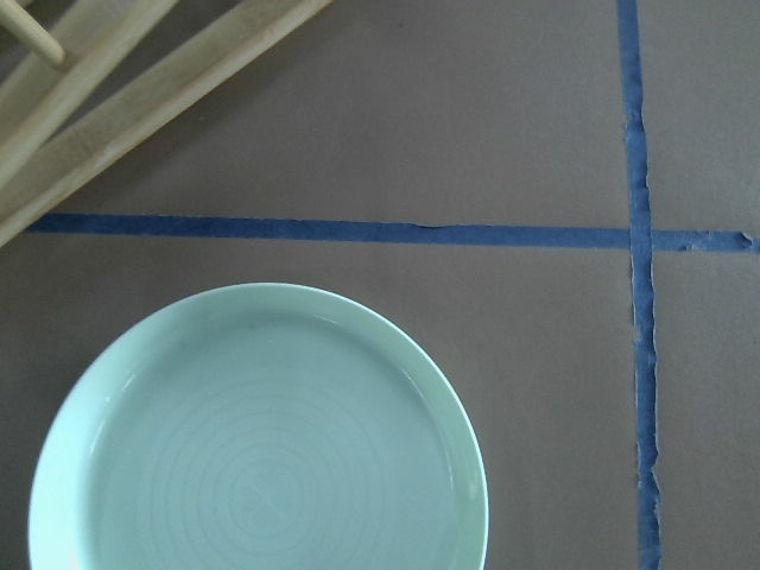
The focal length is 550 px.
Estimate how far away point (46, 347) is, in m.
0.254
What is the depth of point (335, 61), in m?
0.270
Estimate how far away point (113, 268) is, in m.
0.259
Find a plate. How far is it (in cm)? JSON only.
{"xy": [265, 426], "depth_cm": 23.9}
